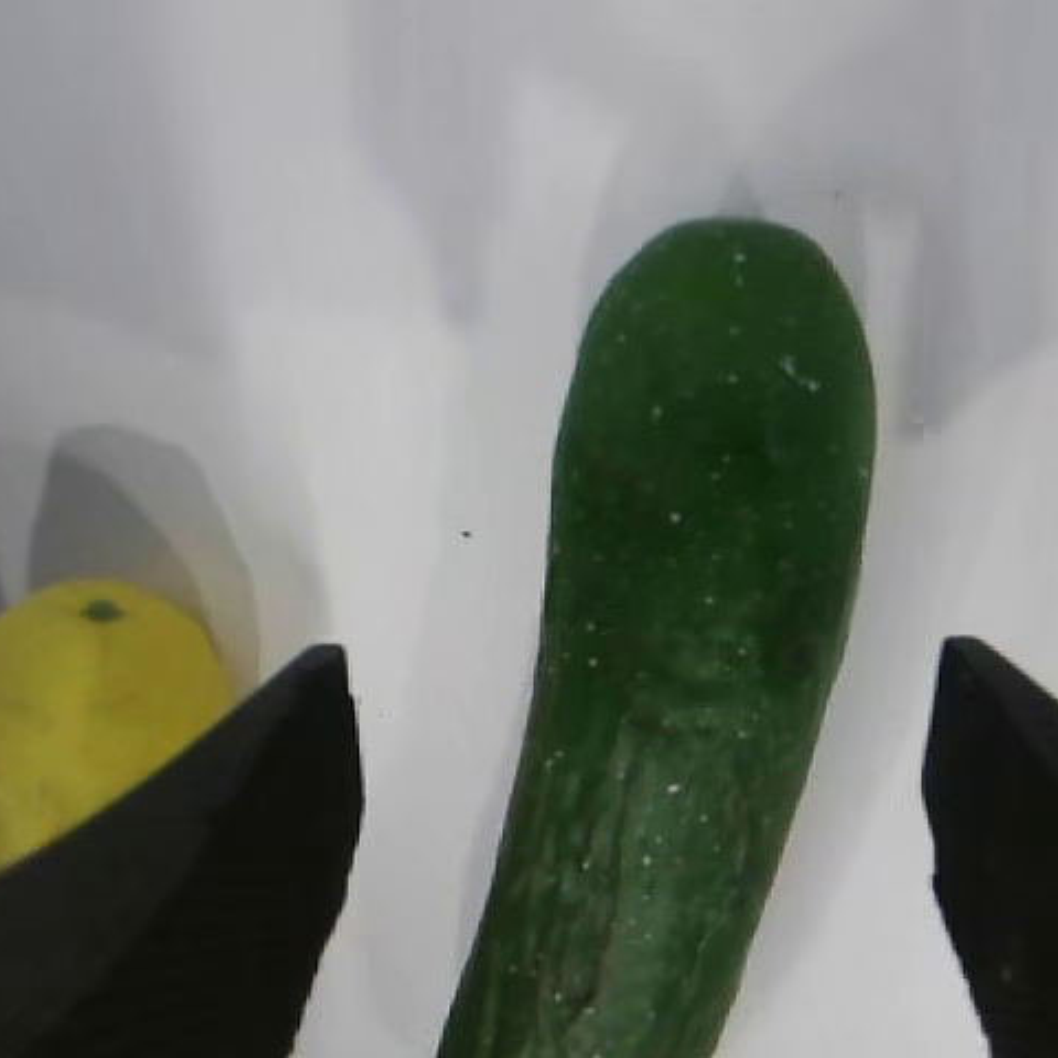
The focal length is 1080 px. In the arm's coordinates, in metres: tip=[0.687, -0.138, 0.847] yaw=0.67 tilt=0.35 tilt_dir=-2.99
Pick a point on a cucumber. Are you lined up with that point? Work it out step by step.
Cucumber: at (697, 662)
Going straight down, the gripper lands at: (670, 661)
Error right in the image ≈ 0.004 m
Error up in the image ≈ 0.000 m
Image right, in the arm's axes = (cos(yaw), sin(yaw)) = (cos(0.67), sin(0.67)) = (0.784, 0.621)
Image up, in the arm's axes = (-sin(yaw), cos(yaw)) = (-0.621, 0.784)
Move = error right × image right + error up × image up = 0.004 × (0.784, 0.621) + 0.000 × (-0.621, 0.784) = (0.003, 0.002) m
New position = tip + move = (0.687, -0.138) + (0.003, 0.002) = (0.690, -0.136) m
Distance to move = √(0.003² + 0.002²) = 0.004 m
Lined up (within 0.02 m)? 0.004 < 0.02, so yes
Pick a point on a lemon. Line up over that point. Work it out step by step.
Lemon: at (58, 717)
Going straight down, the gripper lands at: (670, 661)
Error right in the image ≈ -0.096 m
Error up in the image ≈ -0.021 m
Image right, in the arm's axes = (cos(yaw), sin(yaw)) = (cos(0.67), sin(0.67)) = (0.784, 0.621)
Image up, in the arm's axes = (-sin(yaw), cos(yaw)) = (-0.621, 0.784)
Move = error right × image right + error up × image up = -0.096 × (0.784, 0.621) + (-0.021) × (-0.621, 0.784) = (-0.062, -0.076) m
New position = tip + move = (0.687, -0.138) + (-0.062, -0.076) = (0.625, -0.214) m
Distance to move = √((-0.062)² + (-0.076)²) = 0.098 m
Lined up already (within 0.02 m)? 0.098 ≥ 0.02, so no
